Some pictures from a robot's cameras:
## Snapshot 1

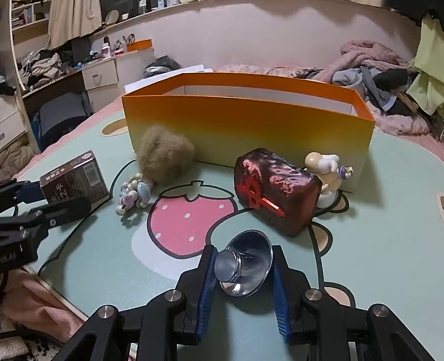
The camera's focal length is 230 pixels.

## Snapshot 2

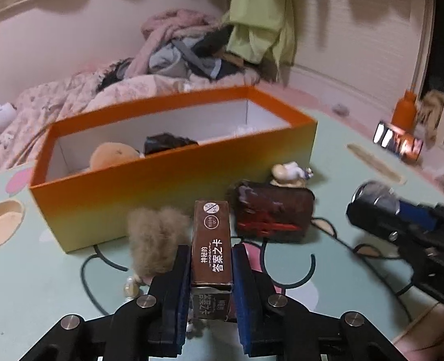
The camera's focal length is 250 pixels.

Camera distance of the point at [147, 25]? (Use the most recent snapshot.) Approximately 1126 mm.
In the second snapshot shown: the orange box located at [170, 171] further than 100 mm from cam yes
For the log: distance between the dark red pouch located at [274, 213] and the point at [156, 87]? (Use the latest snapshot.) They're about 547 mm apart.
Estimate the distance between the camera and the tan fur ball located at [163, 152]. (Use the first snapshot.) It's roughly 163 mm from the lens.
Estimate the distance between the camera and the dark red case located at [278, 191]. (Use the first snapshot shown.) It's 123 mm away.
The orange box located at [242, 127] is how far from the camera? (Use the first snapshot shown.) 175 mm or so.
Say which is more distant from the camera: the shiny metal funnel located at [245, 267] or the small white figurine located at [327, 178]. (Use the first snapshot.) The more distant is the small white figurine.
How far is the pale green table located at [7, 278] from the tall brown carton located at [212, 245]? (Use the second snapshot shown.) 206 mm or so.
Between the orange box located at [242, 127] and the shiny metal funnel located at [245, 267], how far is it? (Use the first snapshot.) Somewhere around 112 mm.
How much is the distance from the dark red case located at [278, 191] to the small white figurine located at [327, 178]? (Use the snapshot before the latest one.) Around 41 mm.
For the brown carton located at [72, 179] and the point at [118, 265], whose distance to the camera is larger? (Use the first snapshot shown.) The brown carton located at [72, 179], I'd say.
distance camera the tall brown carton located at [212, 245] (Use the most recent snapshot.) Somewhere near 119 mm.
